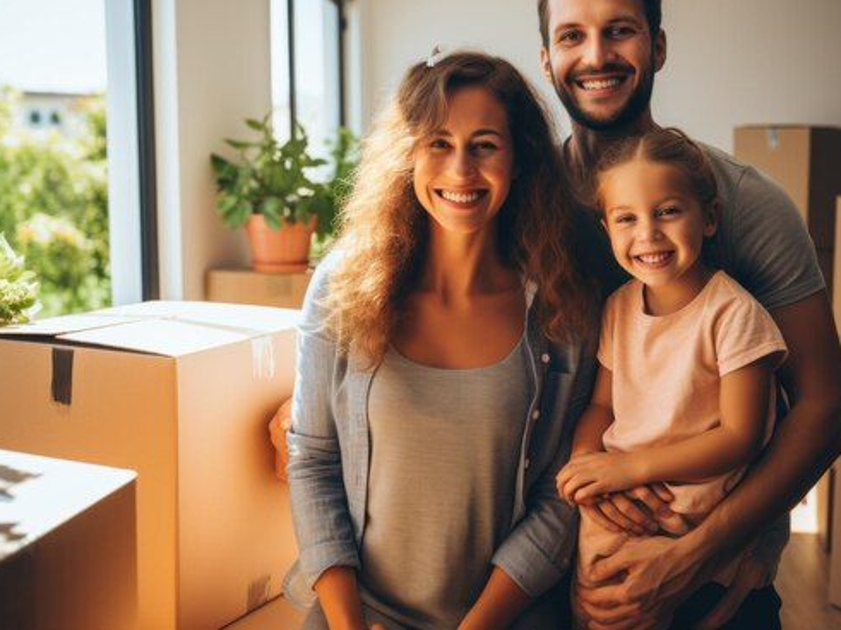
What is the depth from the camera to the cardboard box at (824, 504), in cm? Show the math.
Opposite edges: (831, 467), (824, 550)
Real span across the view ≈ 28.8 cm
Apparent span = √((831 − 824)² + (550 − 467)²) = 83 px
Focal length ≈ 920 px
Depth = focal length × real span / apparent span = 920 × 28.8 / 83 = 319.2 cm
